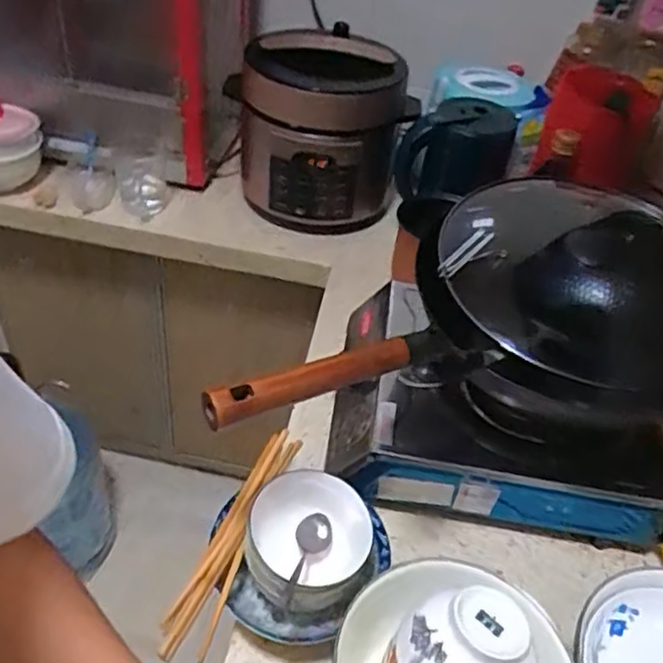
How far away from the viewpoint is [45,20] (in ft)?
3.660

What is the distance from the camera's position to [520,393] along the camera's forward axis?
0.611 metres

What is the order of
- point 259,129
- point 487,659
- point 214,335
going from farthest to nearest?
1. point 214,335
2. point 259,129
3. point 487,659

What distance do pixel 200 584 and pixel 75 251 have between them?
0.943 metres

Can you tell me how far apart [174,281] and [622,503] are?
0.925m

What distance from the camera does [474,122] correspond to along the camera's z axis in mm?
1020

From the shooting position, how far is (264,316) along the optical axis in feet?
4.145

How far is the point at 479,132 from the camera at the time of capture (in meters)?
1.019

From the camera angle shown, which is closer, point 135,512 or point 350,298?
point 350,298

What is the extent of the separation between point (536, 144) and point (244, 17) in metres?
0.597

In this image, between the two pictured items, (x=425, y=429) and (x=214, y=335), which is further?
(x=214, y=335)

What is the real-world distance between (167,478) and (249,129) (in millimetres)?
961

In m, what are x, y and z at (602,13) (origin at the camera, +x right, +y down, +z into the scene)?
(0.542, -0.637, 1.326)

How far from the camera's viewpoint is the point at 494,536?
0.766 meters

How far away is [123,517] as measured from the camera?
5.126 feet

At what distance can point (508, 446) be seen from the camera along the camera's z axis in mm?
717

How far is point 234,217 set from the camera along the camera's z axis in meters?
1.234

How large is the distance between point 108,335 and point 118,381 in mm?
115

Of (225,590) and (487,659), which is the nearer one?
(487,659)

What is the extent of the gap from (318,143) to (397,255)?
214 millimetres

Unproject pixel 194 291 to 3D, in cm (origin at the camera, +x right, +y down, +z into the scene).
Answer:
(-27.1, -7.9, 131.0)

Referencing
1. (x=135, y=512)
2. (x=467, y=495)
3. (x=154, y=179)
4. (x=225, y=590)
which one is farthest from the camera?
(x=135, y=512)

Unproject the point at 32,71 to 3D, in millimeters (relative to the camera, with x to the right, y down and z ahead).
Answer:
(-522, -454, 1155)
